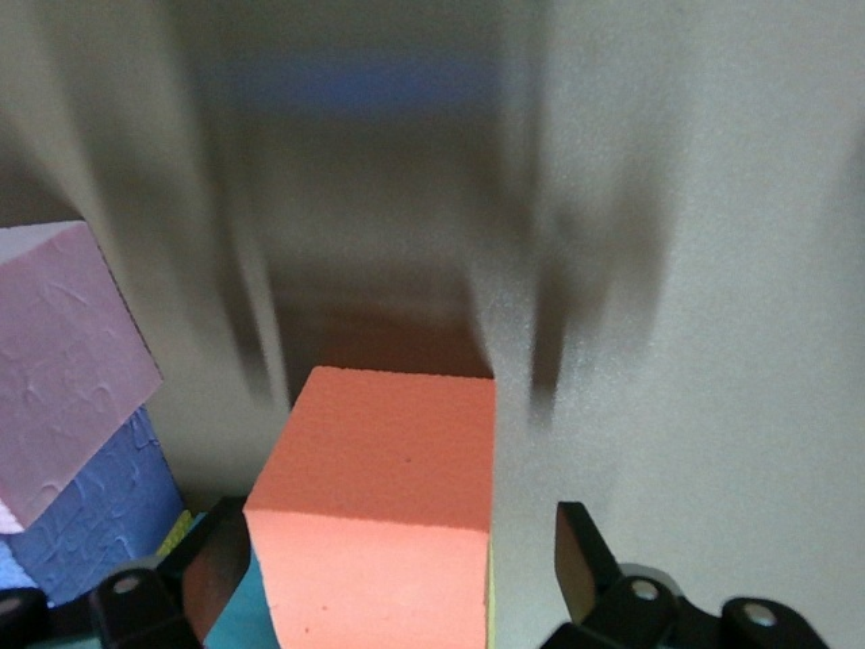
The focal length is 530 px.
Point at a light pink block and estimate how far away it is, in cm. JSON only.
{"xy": [79, 371], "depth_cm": 15.3}
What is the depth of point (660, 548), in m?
0.197
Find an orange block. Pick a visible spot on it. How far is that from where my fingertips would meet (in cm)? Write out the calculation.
Where the fingertips would meet: pixel (403, 528), depth ≈ 16.4 cm
Orange block: pixel (371, 500), depth ≈ 12.2 cm
Ahead = object depth - fingertip depth = 12.2 - 16.4 = -4.2 cm
Right of the fingertips ≈ -0.5 cm
Down from the fingertips ≈ -2.2 cm
Distance = √(ahead² + right² + down²) = √((-4.2)² + (-0.5)² + (-2.2)²) = 4.8 cm
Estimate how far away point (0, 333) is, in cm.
13.2
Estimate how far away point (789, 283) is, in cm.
13.8
